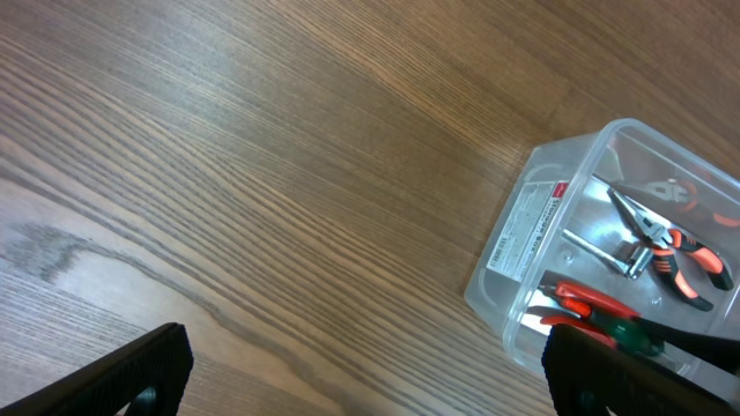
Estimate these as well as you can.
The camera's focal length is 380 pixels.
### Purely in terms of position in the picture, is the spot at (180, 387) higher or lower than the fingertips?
In the picture, the spot at (180, 387) appears lower than the fingertips.

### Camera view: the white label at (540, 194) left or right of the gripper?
Right, no doubt.

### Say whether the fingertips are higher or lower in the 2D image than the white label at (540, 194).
In the 2D image, the fingertips appear lower than the white label at (540, 194).

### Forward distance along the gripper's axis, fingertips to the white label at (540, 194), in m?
The white label at (540, 194) is 0.193 meters ahead.

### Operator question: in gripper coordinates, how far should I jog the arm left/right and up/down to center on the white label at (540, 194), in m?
It's 0.131 meters to the right and 0.045 meters down.

